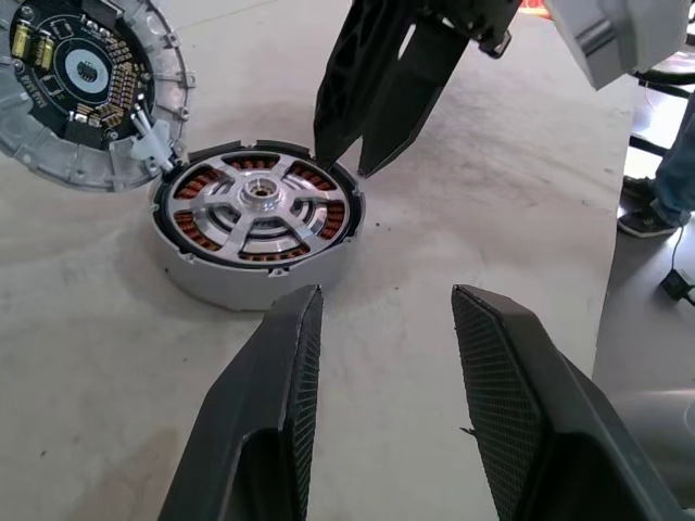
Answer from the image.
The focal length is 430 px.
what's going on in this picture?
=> black gripper fingers are over a pale work surface with an opened motor showing its windings, a round part with a circuit board beside it, and another black gripper reaching in from the top.
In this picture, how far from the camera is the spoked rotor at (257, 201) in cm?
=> 17.9 centimeters
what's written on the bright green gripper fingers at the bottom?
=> the gripper fingers at the bottom are black, not bright green, and no writing shows on them.
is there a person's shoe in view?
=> yes, over on the right
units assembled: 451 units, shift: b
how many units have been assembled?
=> 451 units
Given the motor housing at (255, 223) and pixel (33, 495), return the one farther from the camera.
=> The motor housing at (255, 223)
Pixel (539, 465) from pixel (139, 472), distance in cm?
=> 11.9 centimeters
